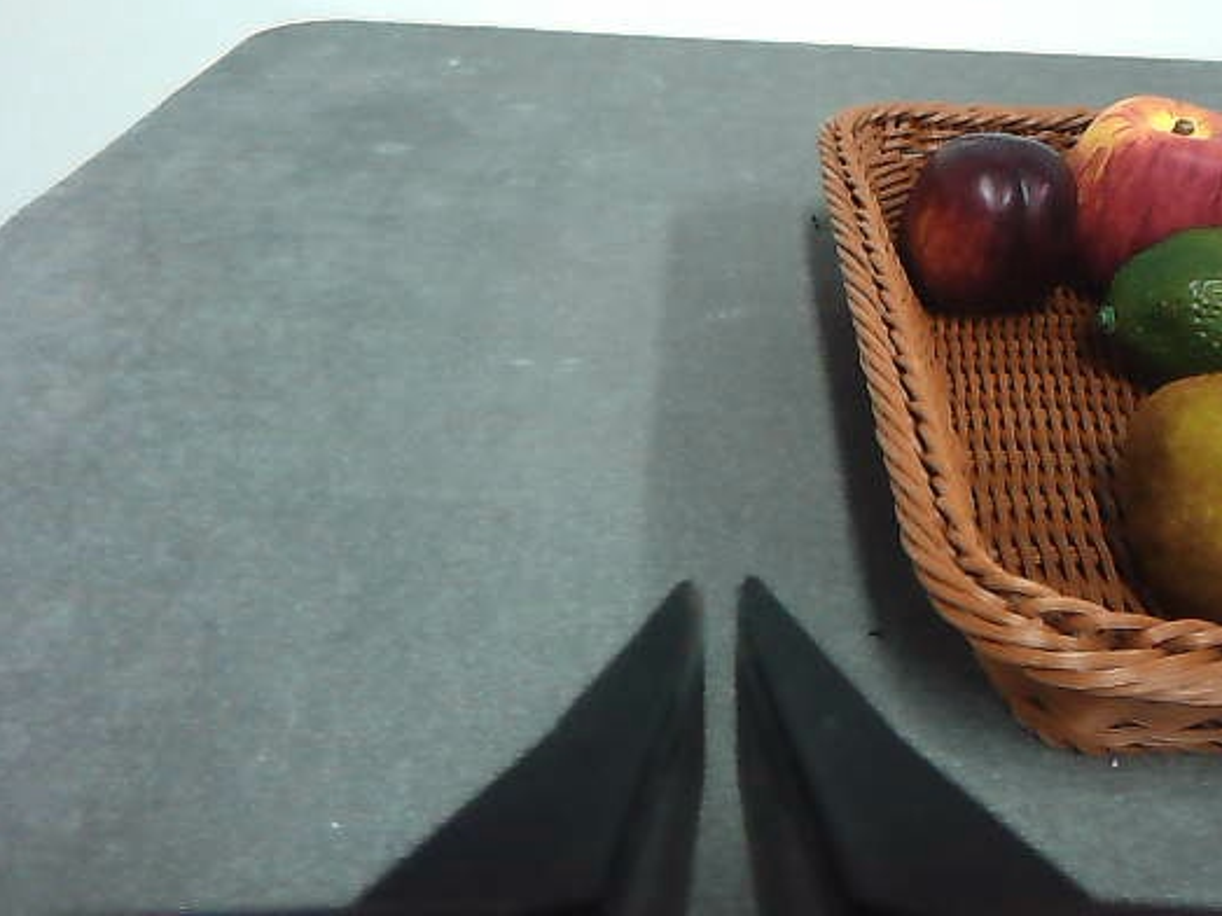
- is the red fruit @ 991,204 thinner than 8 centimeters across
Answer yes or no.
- Yes.
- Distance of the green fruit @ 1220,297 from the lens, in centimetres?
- 32.8 centimeters.
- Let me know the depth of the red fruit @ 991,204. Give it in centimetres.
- 36.5 centimeters.
